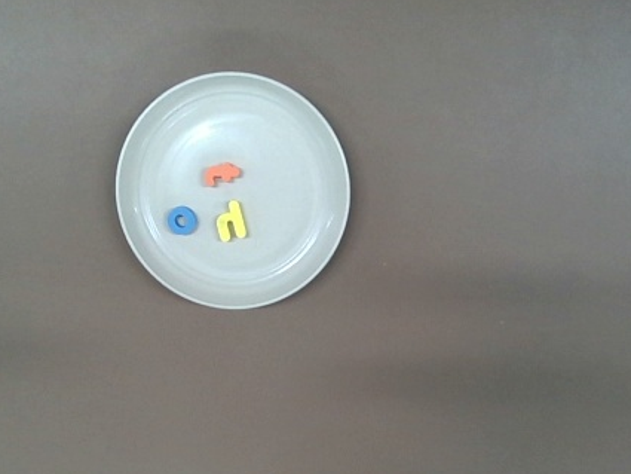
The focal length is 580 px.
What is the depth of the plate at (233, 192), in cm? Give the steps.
True span ≈ 19.8 cm
Opposite edges: (233, 73), (233, 308)
Span in pixels = 308 − 73 = 235 px
Distance = focal length × true span ÷ span in pixels = 580 × 19.8 ÷ 235 = 48.9 cm
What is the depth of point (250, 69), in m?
0.48
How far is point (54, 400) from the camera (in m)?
0.57
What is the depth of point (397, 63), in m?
0.48
